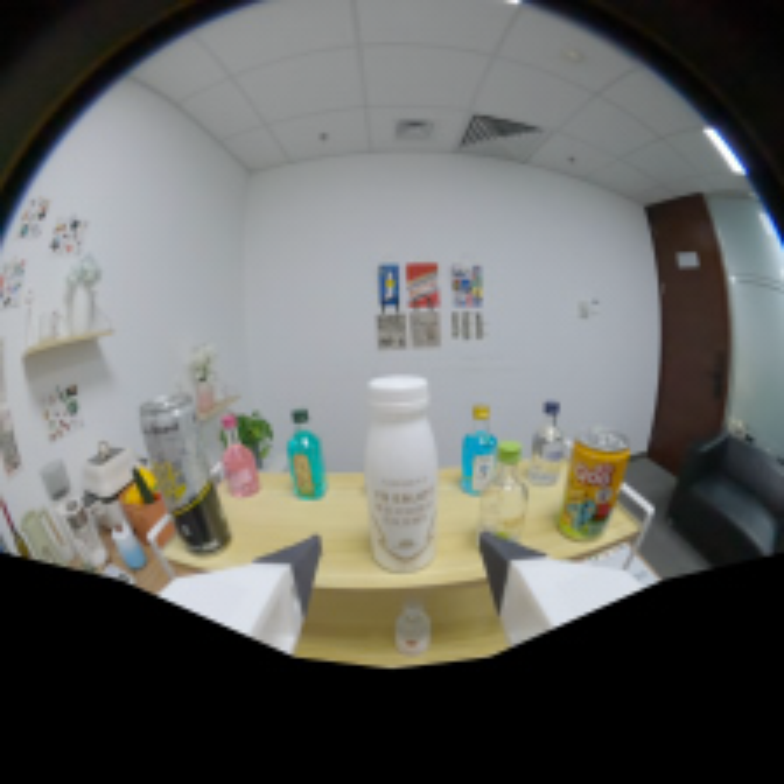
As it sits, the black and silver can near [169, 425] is 0.143 metres tall.
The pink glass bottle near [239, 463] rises 0.090 metres from the tabletop.
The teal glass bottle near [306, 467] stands 0.095 metres high.
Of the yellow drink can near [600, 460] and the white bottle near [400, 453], the yellow drink can is less tall.
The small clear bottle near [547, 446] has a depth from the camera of 0.308 metres.
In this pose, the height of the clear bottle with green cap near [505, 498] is 0.095 metres.
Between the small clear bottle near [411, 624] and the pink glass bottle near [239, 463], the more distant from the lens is the pink glass bottle.
